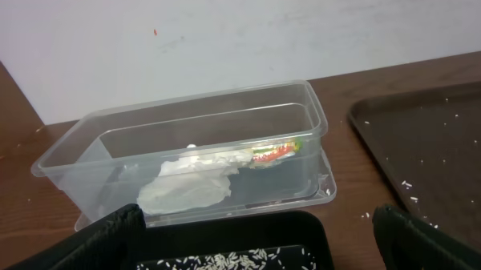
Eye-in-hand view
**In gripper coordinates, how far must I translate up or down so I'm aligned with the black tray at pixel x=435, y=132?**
Down by 99 millimetres.

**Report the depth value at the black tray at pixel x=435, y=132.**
371 millimetres.

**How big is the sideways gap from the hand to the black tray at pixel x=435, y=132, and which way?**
Right by 255 millimetres.

